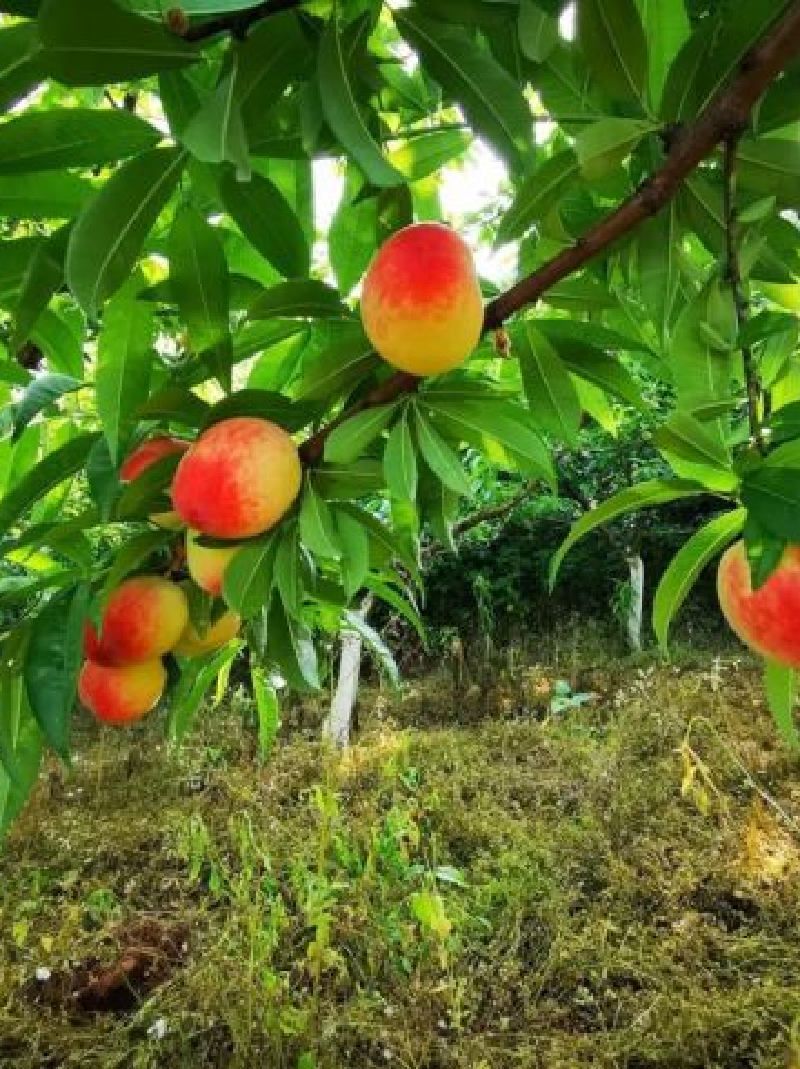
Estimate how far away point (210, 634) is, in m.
0.669
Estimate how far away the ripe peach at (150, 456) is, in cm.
58.9
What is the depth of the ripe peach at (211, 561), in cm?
55.9
